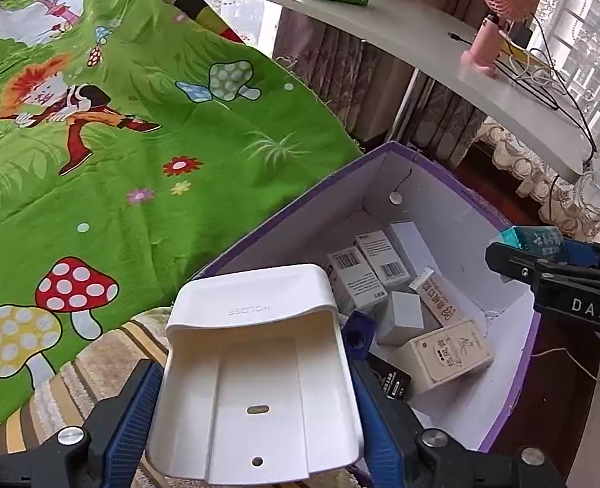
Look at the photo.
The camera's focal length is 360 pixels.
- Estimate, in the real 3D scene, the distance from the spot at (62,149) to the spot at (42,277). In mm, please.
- ~160 mm.
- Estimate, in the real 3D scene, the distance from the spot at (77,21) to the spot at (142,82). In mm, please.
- ~232 mm.
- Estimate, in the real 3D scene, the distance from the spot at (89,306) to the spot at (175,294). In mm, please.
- ~62 mm.
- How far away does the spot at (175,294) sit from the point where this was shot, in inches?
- ~9 in.
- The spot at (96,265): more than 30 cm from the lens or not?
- No.
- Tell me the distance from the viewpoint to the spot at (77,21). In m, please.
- ~0.40 m.
